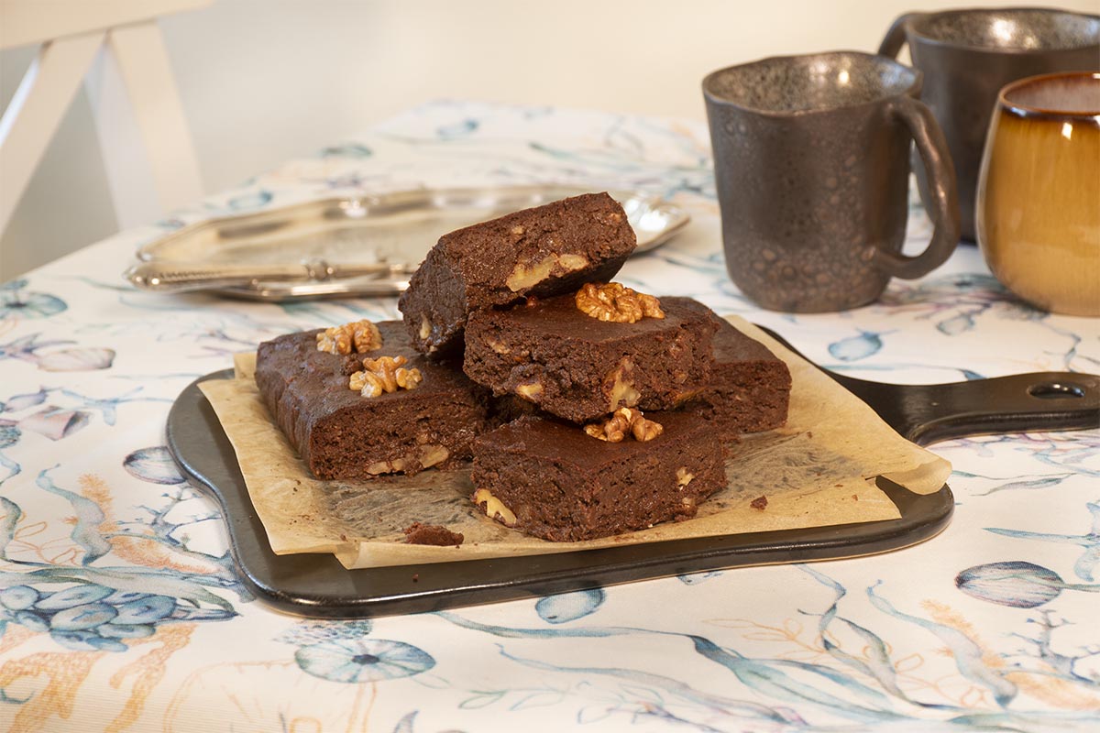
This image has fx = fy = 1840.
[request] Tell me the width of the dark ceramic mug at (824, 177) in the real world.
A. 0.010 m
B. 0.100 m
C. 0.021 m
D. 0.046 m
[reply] B. 0.100 m
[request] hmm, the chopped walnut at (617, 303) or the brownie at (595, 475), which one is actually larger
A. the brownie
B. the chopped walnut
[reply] A. the brownie
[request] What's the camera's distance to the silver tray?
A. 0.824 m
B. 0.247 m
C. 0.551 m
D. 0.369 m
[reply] A. 0.824 m
